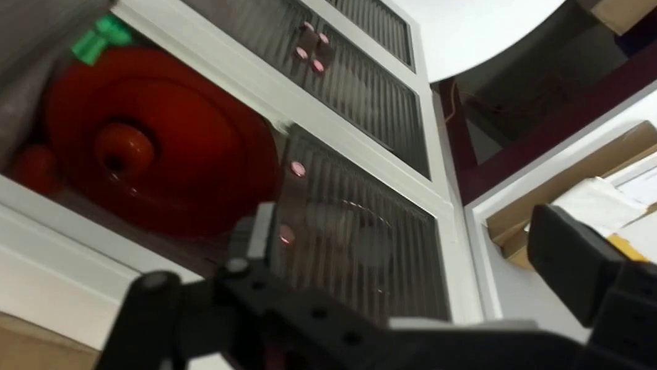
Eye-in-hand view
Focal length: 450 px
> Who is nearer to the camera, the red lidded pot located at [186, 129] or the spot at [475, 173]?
The red lidded pot located at [186, 129]
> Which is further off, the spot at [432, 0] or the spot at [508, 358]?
The spot at [432, 0]
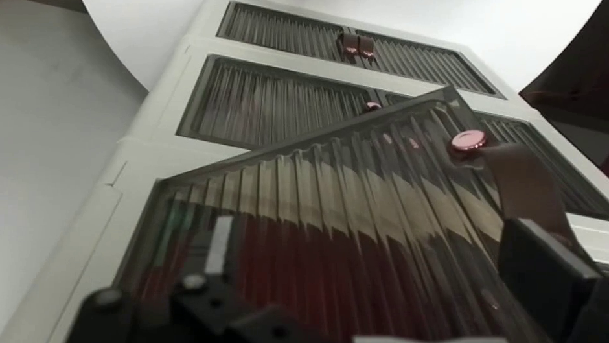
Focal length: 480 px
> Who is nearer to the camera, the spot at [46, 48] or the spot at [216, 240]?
The spot at [216, 240]
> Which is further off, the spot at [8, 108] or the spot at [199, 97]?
The spot at [8, 108]
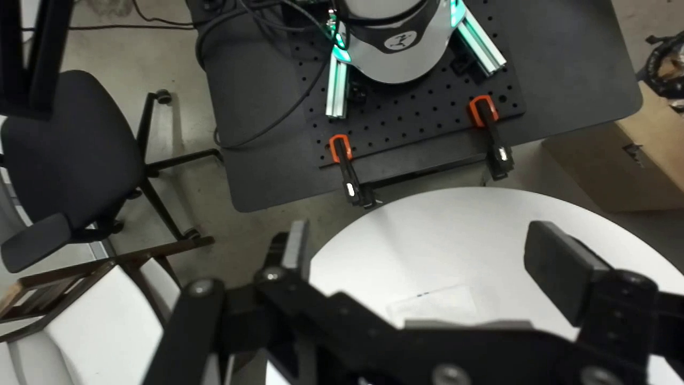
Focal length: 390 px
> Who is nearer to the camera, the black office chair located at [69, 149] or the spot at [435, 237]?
The spot at [435, 237]
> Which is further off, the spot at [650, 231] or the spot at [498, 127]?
The spot at [650, 231]
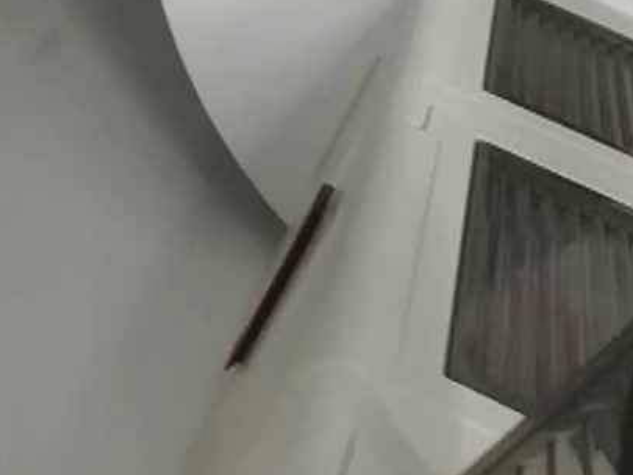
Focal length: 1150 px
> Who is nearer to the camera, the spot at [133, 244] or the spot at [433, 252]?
The spot at [433, 252]
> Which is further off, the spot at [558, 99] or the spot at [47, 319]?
The spot at [47, 319]
